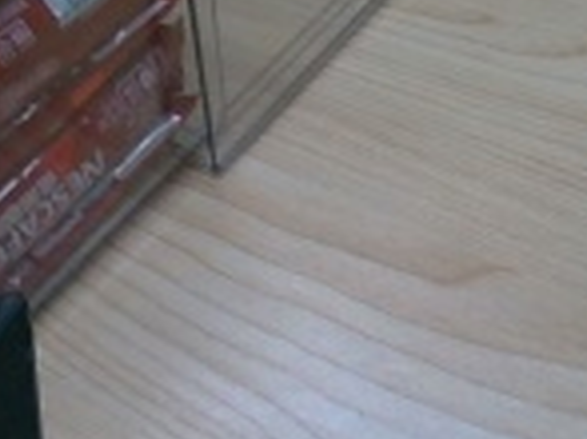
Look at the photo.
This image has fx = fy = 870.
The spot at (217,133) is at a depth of 240 millimeters.
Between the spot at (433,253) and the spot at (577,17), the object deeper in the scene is the spot at (577,17).
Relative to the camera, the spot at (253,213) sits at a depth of 237 millimeters.
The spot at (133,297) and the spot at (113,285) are 7 millimeters apart.
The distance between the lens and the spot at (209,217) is 237 millimeters.
